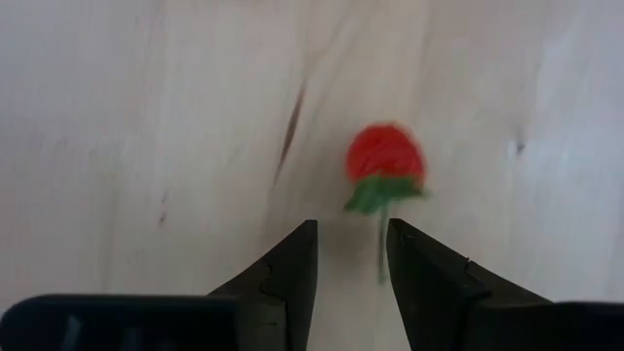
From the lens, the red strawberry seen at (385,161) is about 0.103 m away.
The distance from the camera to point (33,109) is 0.099 m.
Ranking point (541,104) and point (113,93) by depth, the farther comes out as point (541,104).
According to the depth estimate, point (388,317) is 0.118 m from the camera.
